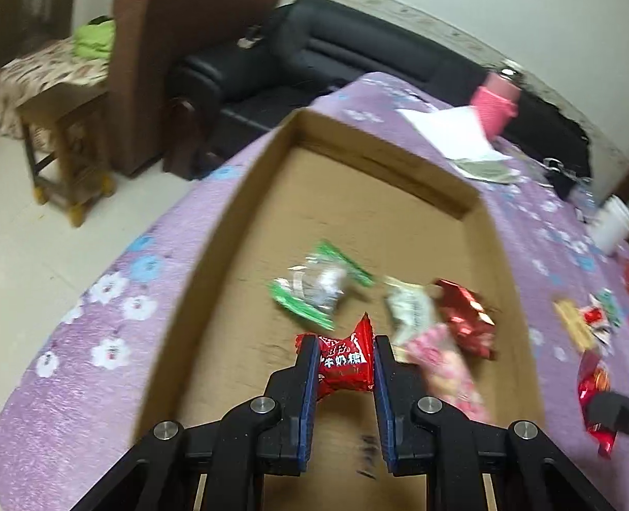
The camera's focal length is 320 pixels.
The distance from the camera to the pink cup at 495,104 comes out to 47.5cm.
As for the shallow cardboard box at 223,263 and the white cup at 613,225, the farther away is the white cup.
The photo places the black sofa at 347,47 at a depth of 128.8cm.
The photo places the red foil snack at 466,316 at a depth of 18.7cm.
